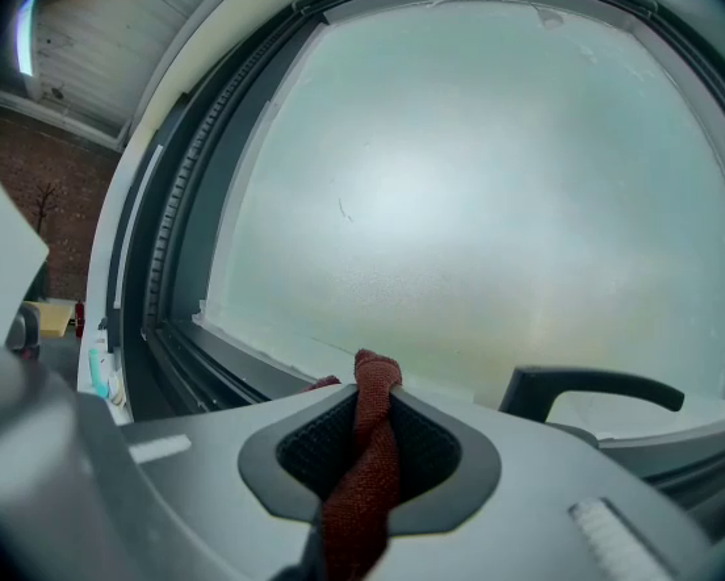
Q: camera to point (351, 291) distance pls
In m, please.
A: 0.165m.
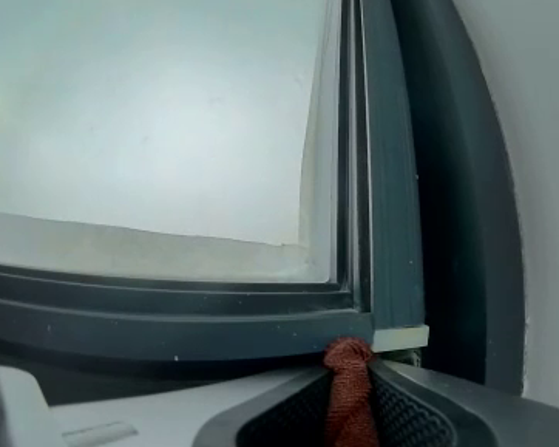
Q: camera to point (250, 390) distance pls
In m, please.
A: 0.074m.
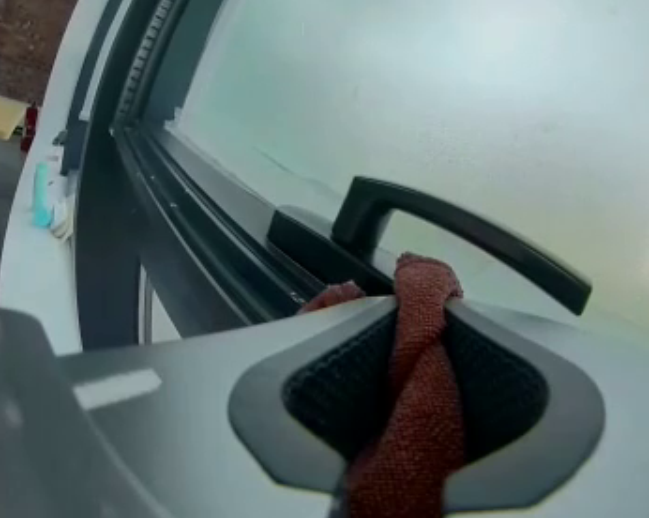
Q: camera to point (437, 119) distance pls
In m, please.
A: 0.143m.
